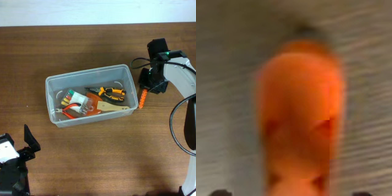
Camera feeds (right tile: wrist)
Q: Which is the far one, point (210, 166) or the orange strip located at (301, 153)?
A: Point (210, 166).
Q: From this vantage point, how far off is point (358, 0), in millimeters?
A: 98 mm.
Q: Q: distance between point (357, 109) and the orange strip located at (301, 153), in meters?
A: 0.025 m.
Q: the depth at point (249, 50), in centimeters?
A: 10.8 cm.
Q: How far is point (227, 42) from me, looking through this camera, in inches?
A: 4.2 in.
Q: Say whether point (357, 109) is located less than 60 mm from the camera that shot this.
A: No.
